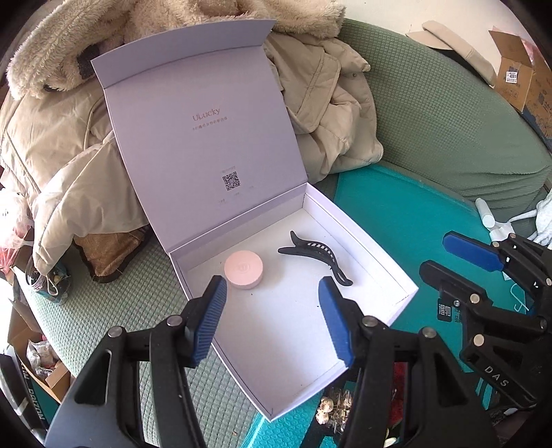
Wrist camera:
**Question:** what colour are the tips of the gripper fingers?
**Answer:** the gripper fingertips are blue.

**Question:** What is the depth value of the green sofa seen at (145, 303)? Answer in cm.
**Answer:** 25.0

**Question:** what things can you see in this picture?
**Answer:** there's an open box with a pink round item and a black curved item in it, a padded jacket with a fluffy trim, a green sofa, some cardboard boxes and black robot grippers with blue tips.

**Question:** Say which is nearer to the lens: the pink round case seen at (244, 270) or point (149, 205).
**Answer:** point (149, 205)

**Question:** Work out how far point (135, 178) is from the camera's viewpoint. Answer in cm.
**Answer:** 20.2

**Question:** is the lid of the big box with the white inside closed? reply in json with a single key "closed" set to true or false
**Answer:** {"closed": false}

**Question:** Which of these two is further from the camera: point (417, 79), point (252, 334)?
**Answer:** point (417, 79)

